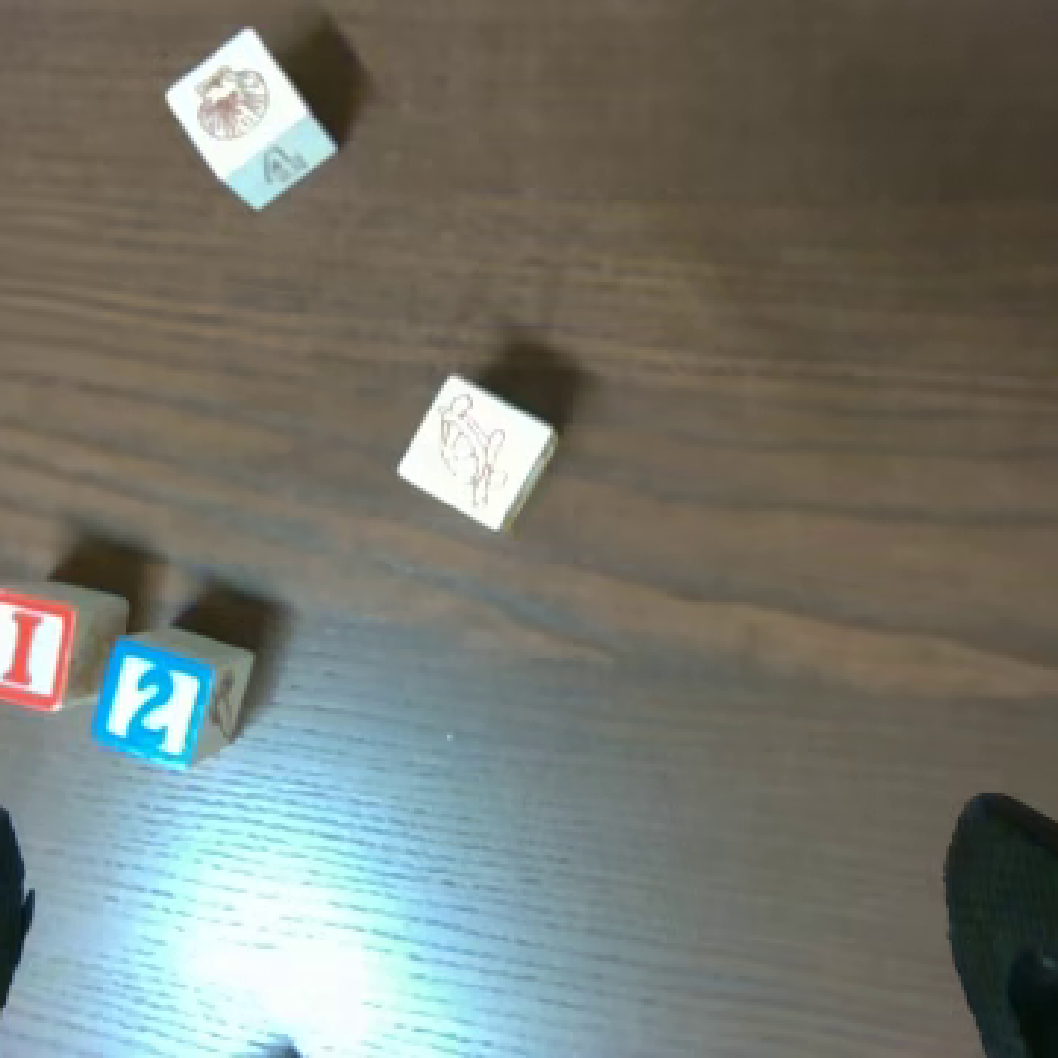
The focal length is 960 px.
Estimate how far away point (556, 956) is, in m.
0.268
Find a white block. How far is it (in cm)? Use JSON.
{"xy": [483, 445], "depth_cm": 24.1}
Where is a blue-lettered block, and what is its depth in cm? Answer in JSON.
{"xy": [174, 680], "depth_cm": 25.4}
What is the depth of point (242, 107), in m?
0.253
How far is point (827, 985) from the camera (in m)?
0.256
